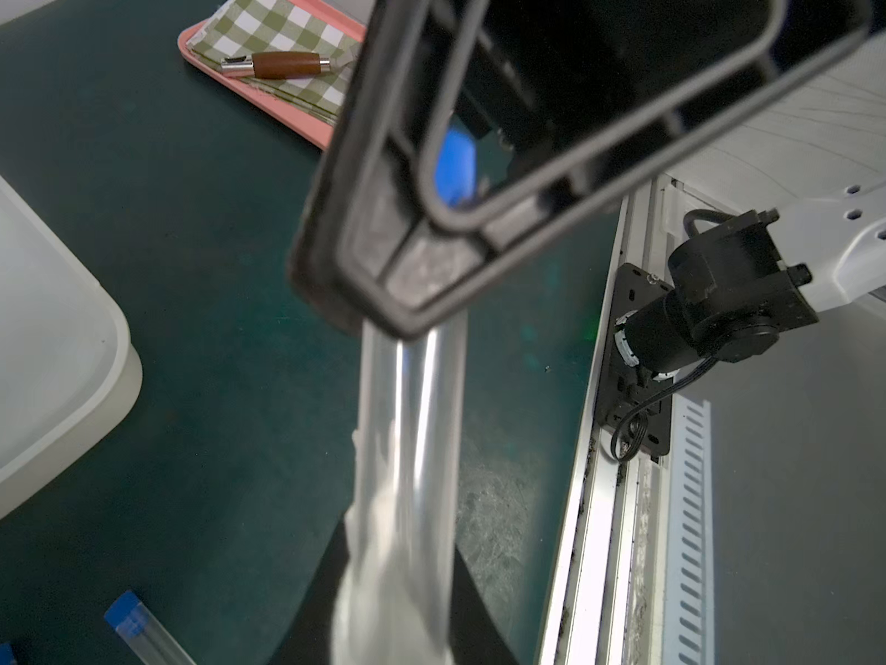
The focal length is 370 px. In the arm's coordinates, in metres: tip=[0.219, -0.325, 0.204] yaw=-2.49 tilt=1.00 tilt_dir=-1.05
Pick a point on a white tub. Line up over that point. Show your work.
White tub: at (3, 363)
Spot straight below the gripper: (335, 540)
Gap right in the image ≈ -0.242 m
Gap up in the image ≈ 0.103 m
Image right, in the arm's axes = (cos(yaw), sin(yaw)) = (cos(-2.49), sin(-2.49)) = (-0.795, -0.606)
Image up, in the arm's axes = (-sin(yaw), cos(yaw)) = (0.606, -0.795)
Move = gap right · image right + gap up · image up = -0.242 · (-0.795, -0.606) + 0.103 · (0.606, -0.795) = (0.255, 0.065) m
Goal = tip + move = (0.219, -0.325) + (0.255, 0.065) = (0.474, -0.260) m
Distance to move = √(0.255² + 0.065²) = 0.263 m
Lined up to begin with (within 0.02 m)? 0.263 ≥ 0.02, so no
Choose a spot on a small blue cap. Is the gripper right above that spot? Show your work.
Small blue cap: at (124, 615)
Spot straight below the gripper: (335, 540)
Gap right in the image ≈ -0.119 m
Gap up in the image ≈ -0.036 m
Image right, in the arm's axes = (cos(yaw), sin(yaw)) = (cos(-2.49), sin(-2.49)) = (-0.795, -0.606)
Image up, in the arm's axes = (-sin(yaw), cos(yaw)) = (0.606, -0.795)
Move = gap right · image right + gap up · image up = -0.119 · (-0.795, -0.606) + (-0.036) · (0.606, -0.795) = (0.073, 0.101) m
Goal = tip + move = (0.219, -0.325) + (0.073, 0.101) = (0.292, -0.224) m
Distance to move = √(0.073² + 0.101²) = 0.125 m
Lined up (within 0.02 m)? 0.125 ≥ 0.02, so no
